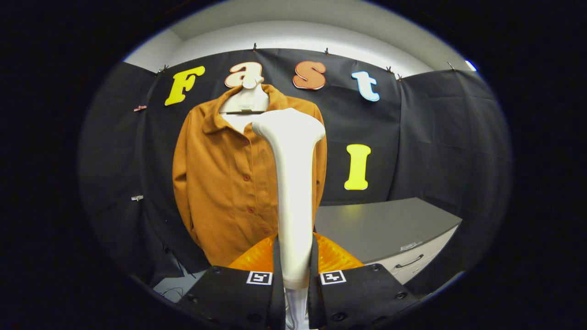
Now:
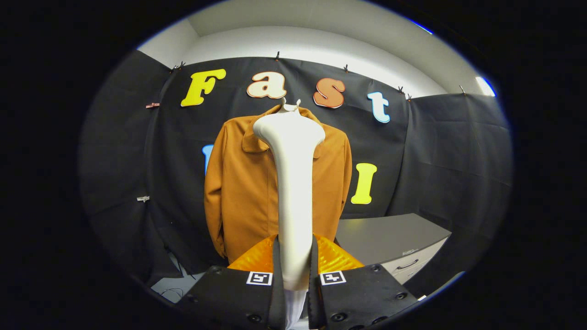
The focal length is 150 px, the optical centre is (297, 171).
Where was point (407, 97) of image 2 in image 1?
[397, 77]
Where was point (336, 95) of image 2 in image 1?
[317, 76]
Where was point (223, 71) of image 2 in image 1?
[202, 68]
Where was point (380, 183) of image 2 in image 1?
[376, 165]
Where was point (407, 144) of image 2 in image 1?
[403, 123]
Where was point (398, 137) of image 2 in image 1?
[391, 116]
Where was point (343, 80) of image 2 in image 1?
[323, 62]
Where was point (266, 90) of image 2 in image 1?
[243, 80]
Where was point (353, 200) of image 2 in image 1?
[347, 186]
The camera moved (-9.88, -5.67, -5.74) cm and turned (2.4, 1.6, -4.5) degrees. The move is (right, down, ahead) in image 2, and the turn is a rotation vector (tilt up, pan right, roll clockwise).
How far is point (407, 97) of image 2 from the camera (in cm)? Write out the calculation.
Match in image 1: (397, 77)
Lens distortion: too large to triangulate
Estimated depth: about 90.8 cm
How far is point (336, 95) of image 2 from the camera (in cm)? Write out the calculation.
Match in image 1: (317, 76)
Lens distortion: too large to triangulate
Estimated depth: about 80.0 cm
